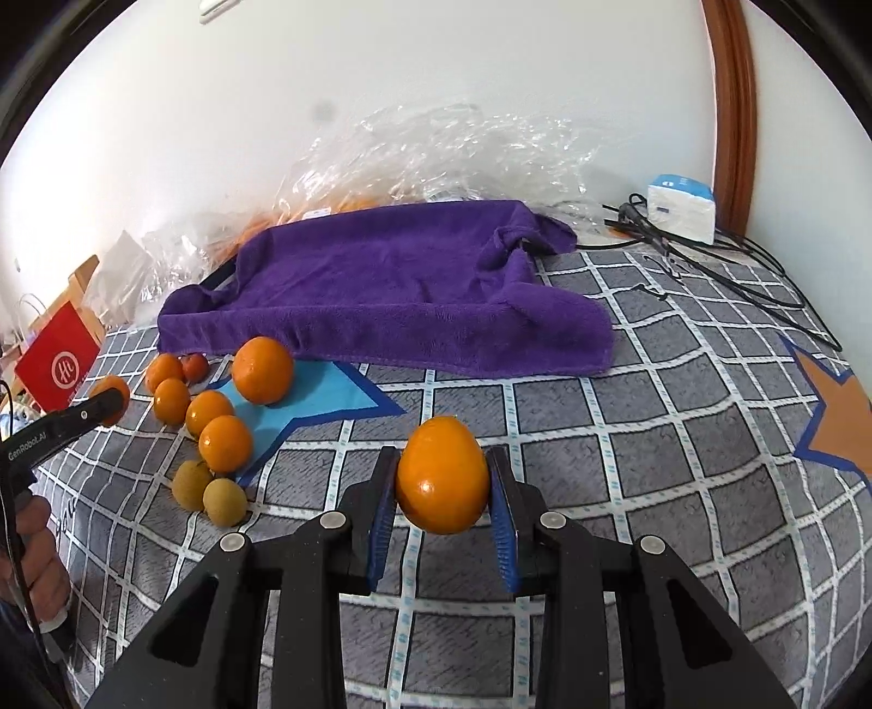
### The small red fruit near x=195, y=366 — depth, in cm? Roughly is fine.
22 cm.

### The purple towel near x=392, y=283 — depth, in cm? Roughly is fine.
27 cm.

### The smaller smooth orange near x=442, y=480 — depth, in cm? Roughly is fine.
9 cm.

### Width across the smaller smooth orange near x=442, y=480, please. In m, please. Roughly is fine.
0.03 m.

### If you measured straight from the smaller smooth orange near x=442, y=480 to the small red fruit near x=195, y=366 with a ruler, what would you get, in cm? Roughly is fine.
23 cm.

